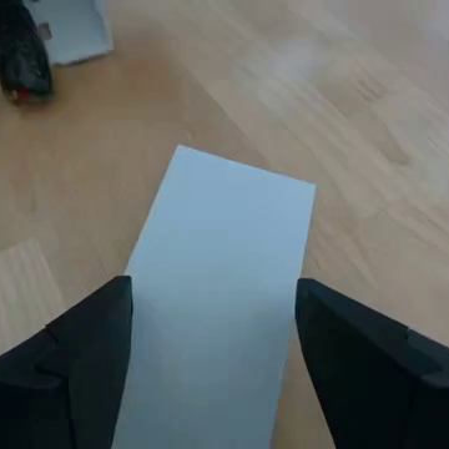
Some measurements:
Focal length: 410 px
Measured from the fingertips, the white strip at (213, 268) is 13mm away.
